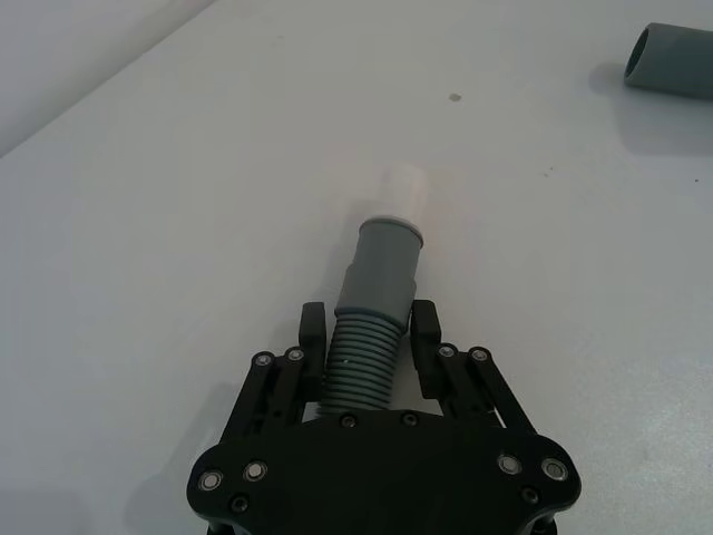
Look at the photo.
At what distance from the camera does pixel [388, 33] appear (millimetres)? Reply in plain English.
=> Its depth is about 271 mm.
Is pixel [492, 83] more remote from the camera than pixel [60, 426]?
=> yes
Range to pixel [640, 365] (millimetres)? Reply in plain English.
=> 169 mm.
